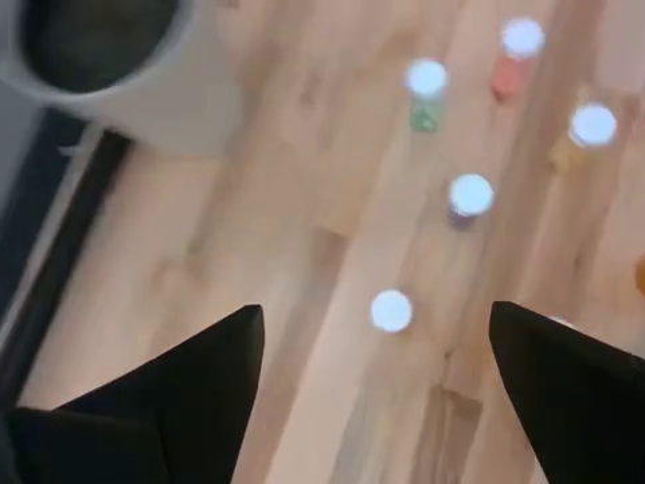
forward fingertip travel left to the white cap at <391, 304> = 6 in
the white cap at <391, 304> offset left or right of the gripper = right by 1 in
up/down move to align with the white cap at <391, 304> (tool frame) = down by 3 in
